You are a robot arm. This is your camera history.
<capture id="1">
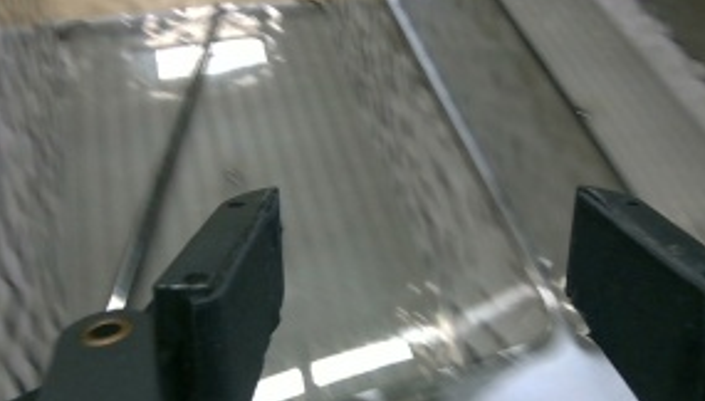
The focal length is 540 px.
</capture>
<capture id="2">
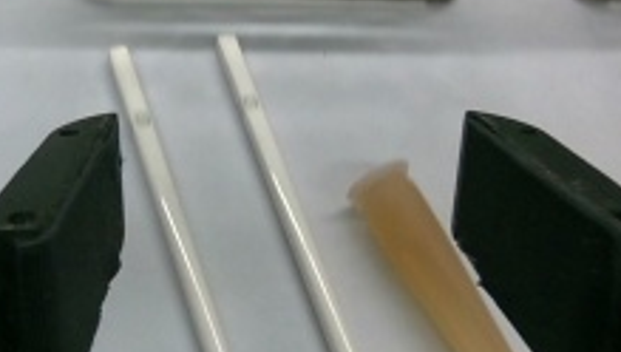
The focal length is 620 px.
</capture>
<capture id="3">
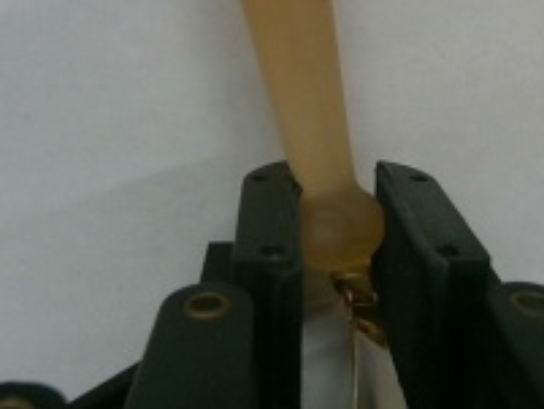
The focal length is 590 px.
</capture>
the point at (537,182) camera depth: 0.115 m.
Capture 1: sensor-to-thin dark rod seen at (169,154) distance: 0.265 m.
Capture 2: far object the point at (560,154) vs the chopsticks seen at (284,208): The chopsticks seen at (284,208).
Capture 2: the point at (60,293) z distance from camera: 0.069 m.
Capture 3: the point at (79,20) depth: 0.119 m.
